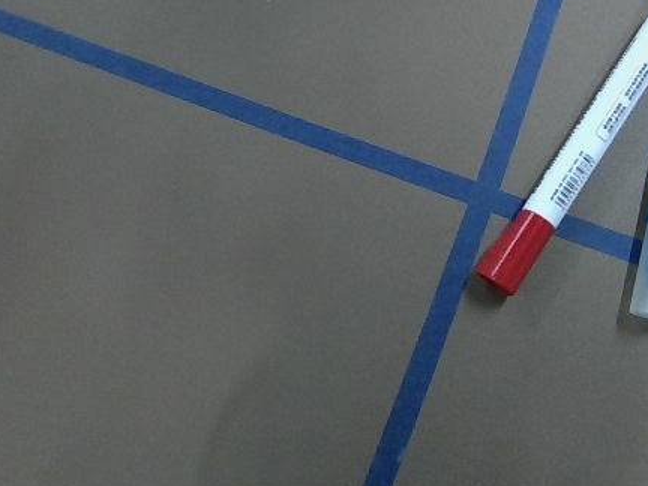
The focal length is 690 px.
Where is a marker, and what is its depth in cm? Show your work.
Position in the image: (504, 266)
Edges: (571, 132), (604, 153)
Apparent size = sqrt((604 - 571)^2 + (153 - 132)^2) = 39 px
Actual size: about 1.5 cm
Distance from the camera = focal length * actual size / apparent size = 690 * 1.5 / 39 = 26.5 cm
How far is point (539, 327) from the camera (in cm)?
26.4
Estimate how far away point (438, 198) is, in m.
0.28
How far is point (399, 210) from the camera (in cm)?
27.8
